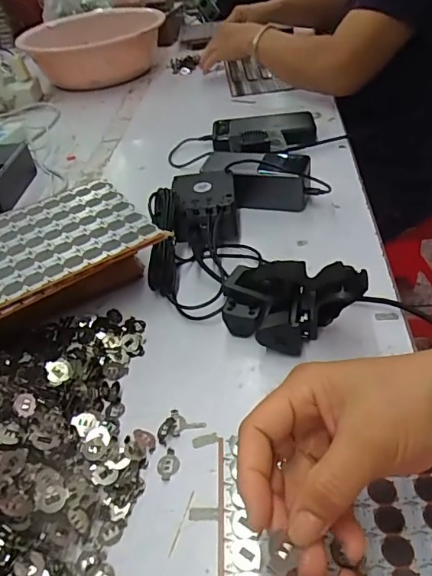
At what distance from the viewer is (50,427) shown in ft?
1.124

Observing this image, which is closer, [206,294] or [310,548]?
[310,548]

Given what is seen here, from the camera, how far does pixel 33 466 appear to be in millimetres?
319

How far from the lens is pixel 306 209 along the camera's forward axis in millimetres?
562

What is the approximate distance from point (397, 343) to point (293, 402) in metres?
0.194

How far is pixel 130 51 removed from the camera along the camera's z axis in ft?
3.278

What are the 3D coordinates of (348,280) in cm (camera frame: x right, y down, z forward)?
(10.3, -0.6, 36.0)

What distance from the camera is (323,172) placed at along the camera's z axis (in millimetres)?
595

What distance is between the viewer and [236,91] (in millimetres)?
910

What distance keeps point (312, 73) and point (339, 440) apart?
71.9 cm

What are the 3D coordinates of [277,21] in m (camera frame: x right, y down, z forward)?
(0.145, -0.631, 1.098)

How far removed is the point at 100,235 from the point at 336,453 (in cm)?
30.3

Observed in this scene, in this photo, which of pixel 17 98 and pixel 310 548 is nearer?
pixel 310 548

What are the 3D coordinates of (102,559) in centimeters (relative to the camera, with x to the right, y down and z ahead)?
(-7.2, 17.4, 29.5)

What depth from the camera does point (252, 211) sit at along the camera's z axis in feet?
1.905

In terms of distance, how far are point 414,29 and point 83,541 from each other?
785mm

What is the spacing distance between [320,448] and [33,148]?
2.247 ft

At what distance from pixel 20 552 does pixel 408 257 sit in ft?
4.362

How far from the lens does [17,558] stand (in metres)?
0.274

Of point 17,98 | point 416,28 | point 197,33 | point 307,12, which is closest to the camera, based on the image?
point 416,28

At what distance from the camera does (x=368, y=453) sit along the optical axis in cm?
21.7

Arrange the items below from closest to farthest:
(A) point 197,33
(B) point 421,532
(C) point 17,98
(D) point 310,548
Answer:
(D) point 310,548 → (B) point 421,532 → (C) point 17,98 → (A) point 197,33
